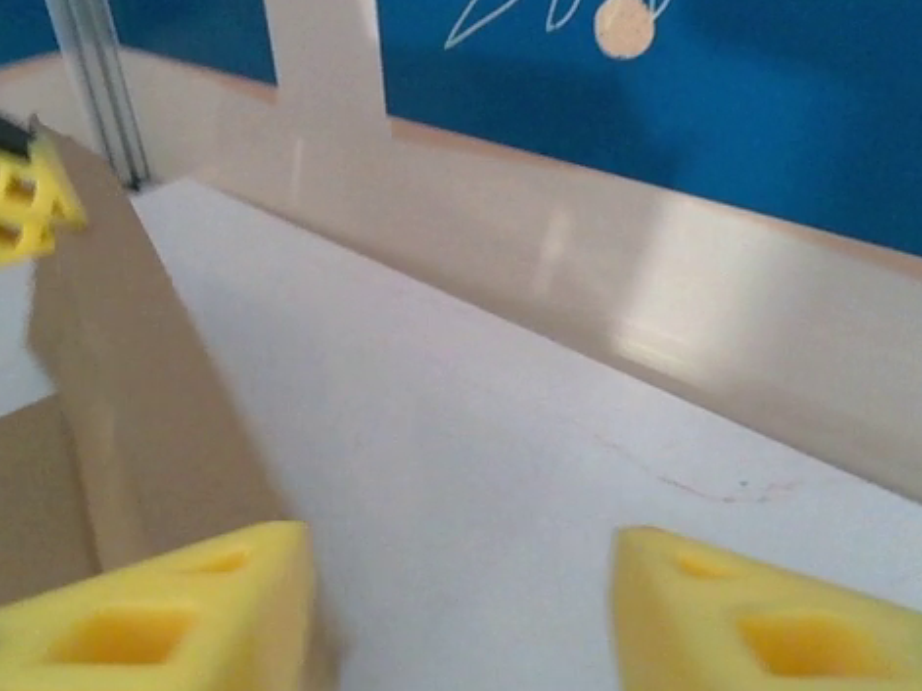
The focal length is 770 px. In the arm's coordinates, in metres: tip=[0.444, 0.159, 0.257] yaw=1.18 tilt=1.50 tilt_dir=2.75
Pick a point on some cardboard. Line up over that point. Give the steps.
Cardboard: at (124, 384)
Going straight down, the gripper lands: below the picture
Offset right in the picture ≈ -0.104 m
Offset up in the picture ≈ 0.121 m
Picture right, in the arm's axes = (cos(yaw), sin(yaw)) = (cos(1.18), sin(1.18)) = (0.381, 0.925)
Picture up, in the arm's axes = (-sin(yaw), cos(yaw)) = (-0.925, 0.381)
Move = offset right × picture right + offset up × picture up = -0.104 × (0.381, 0.925) + 0.121 × (-0.925, 0.381) = (-0.152, -0.050) m
New position = tip + move = (0.444, 0.159) + (-0.152, -0.050) = (0.292, 0.109) m
Length of the move = √((-0.152)² + (-0.050)²) = 0.160 m
Lined up to begin with (within 0.02 m)? 0.160 ≥ 0.02, so no
